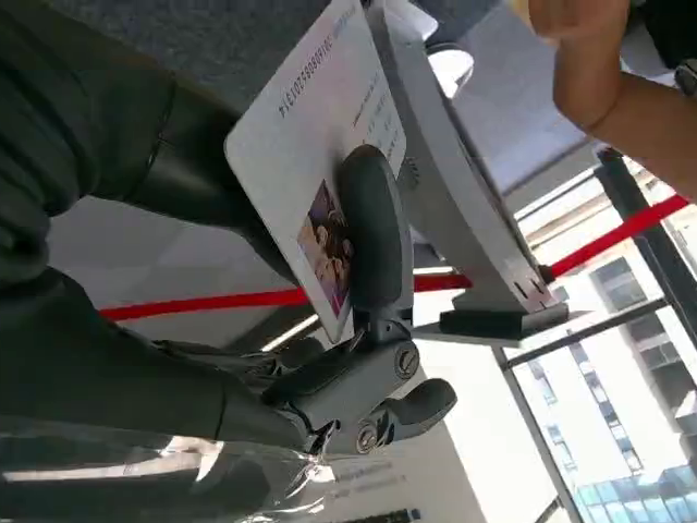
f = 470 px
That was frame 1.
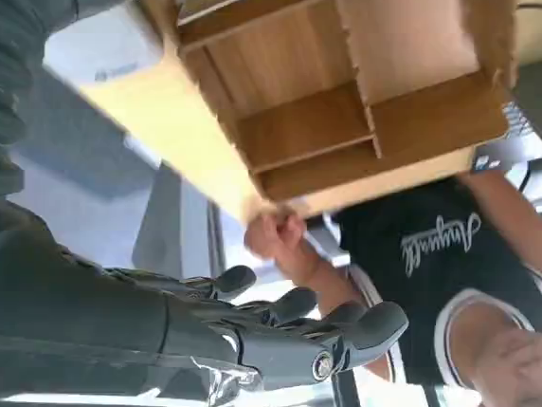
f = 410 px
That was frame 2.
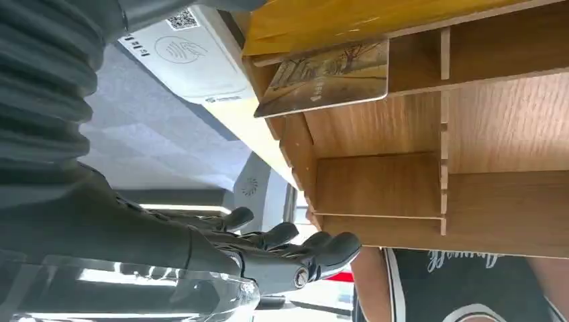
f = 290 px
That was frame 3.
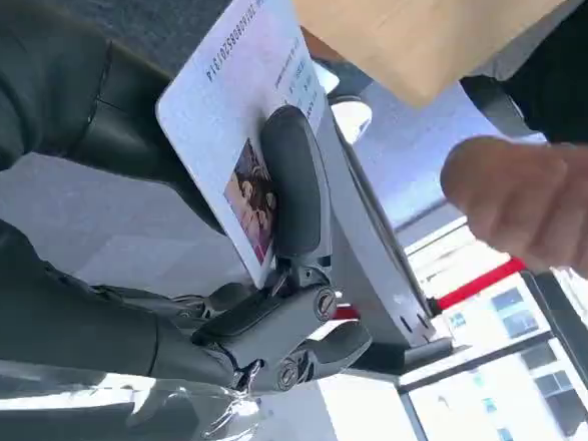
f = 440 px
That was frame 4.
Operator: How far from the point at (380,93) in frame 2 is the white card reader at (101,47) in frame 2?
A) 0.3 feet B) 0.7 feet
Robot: B
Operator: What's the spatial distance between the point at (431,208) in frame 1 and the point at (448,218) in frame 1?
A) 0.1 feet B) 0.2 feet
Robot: B
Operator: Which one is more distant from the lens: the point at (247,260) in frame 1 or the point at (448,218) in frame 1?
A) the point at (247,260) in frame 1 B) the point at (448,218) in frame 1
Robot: A
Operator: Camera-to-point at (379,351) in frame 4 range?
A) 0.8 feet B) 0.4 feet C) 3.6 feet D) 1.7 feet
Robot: C
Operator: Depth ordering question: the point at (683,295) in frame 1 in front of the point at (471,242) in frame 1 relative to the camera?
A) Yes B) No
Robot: B
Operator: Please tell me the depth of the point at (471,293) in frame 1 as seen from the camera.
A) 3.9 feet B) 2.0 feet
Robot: A
